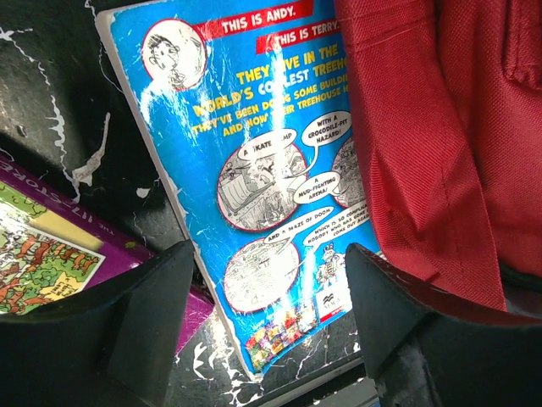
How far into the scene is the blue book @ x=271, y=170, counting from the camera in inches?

~6.1 inches

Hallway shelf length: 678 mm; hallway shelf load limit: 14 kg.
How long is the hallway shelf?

678 mm

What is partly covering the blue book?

The red fabric item

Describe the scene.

A worn blue book lies on a black surface with white, marble-like veins, partly covered by red fabric on the right. A purple book with a colourful illustration is at the left. Two dark gripper fingers reach in from the bottom.

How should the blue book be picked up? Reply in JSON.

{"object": "blue book", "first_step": "move the red fabric off it", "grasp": "pinch a free edge across its thickness", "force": "gentle", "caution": "avoid bending the worn cover"}

